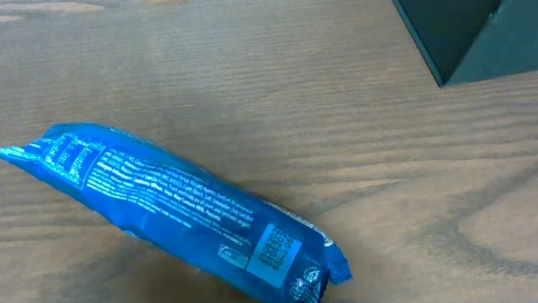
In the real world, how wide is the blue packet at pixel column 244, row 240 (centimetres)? 4.3 centimetres
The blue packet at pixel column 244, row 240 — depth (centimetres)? 16.5 centimetres
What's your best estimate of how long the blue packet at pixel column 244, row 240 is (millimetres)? 156 millimetres
